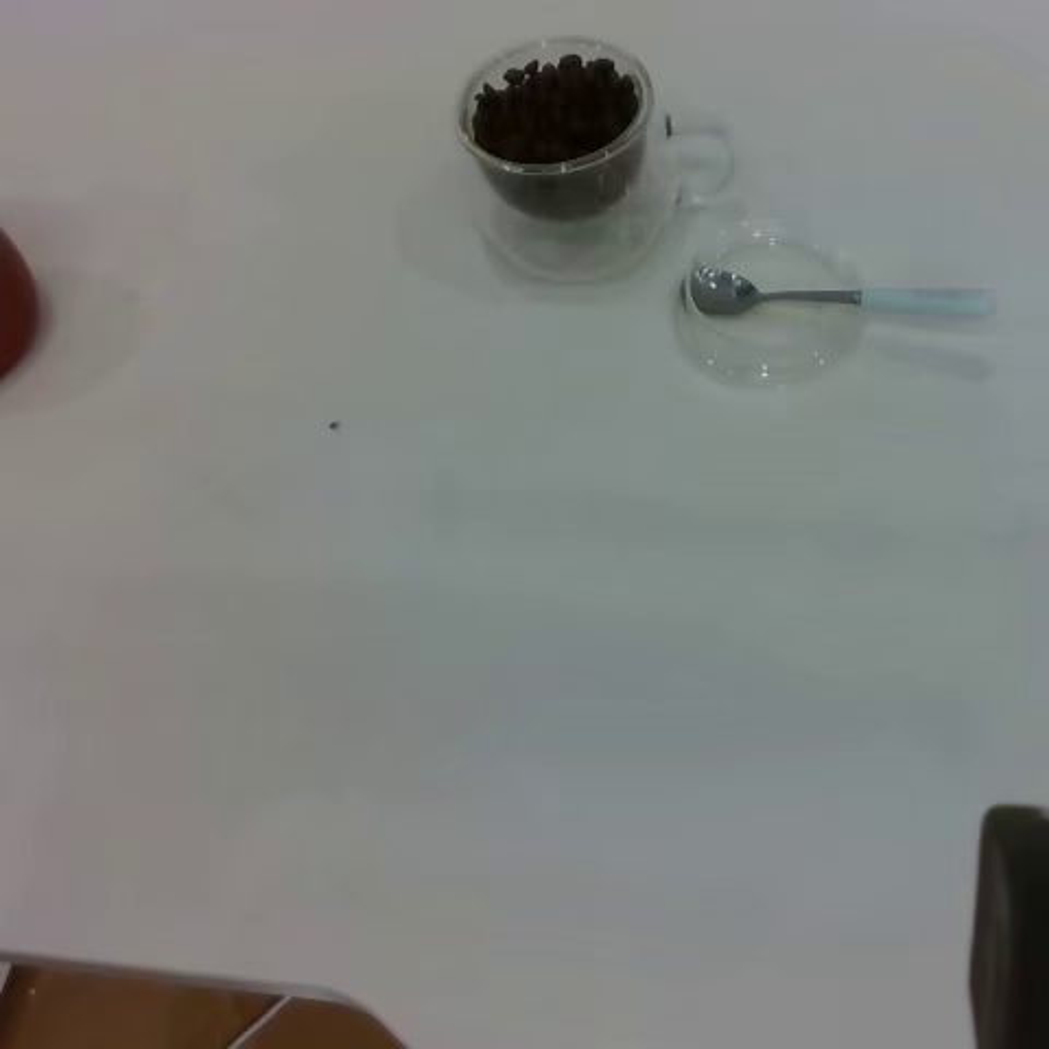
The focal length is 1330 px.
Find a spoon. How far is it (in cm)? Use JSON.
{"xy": [722, 293], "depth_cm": 60.7}
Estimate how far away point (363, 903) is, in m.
0.48
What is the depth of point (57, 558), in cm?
55.9
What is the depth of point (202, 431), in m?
0.59
